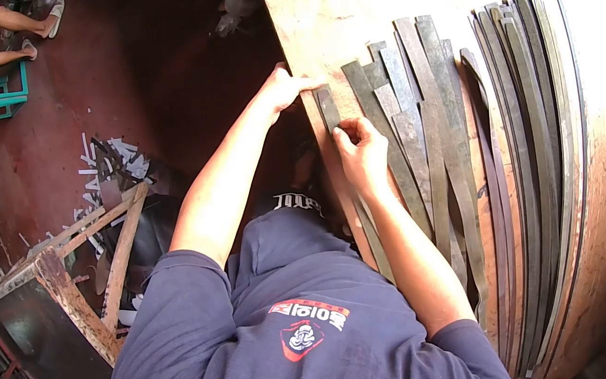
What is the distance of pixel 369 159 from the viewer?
419 mm

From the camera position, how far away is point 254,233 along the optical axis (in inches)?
21.90

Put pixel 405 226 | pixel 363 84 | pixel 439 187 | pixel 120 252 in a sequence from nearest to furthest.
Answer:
1. pixel 405 226
2. pixel 363 84
3. pixel 439 187
4. pixel 120 252

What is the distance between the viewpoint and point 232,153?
0.396 meters

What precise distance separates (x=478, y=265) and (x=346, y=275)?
1.293ft

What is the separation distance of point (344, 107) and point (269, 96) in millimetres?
132

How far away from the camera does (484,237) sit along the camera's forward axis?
0.551m

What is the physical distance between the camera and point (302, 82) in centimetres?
43.9

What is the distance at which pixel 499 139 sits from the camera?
47.6cm

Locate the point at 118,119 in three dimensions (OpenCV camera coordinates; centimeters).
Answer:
(-102.9, -37.6, 131.3)

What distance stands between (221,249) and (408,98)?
38.0 centimetres

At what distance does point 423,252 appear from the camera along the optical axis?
0.377m

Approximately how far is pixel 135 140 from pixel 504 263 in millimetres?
1682

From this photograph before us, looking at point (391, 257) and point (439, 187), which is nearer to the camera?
point (391, 257)

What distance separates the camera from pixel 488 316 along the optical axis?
2.125 feet

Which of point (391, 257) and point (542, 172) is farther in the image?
point (542, 172)

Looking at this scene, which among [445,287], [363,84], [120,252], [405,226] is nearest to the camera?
[445,287]

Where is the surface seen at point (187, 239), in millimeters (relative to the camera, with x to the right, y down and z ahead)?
(-146, 61, 336)

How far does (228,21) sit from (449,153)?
36.74 inches

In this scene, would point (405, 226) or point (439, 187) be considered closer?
point (405, 226)

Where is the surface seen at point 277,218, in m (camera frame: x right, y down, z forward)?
(-0.051, 0.058, 0.576)

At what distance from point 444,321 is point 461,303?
35 millimetres

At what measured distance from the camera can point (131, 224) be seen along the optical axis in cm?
111.1
